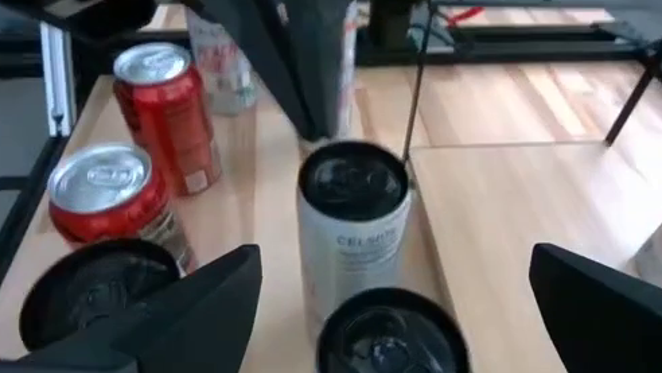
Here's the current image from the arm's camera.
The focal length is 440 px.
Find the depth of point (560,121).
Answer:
497 millimeters
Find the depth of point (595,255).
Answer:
311 millimeters
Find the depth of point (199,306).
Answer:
75 millimeters
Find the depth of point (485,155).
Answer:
386 millimeters
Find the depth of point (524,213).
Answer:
340 millimeters
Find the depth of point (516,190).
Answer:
356 millimeters
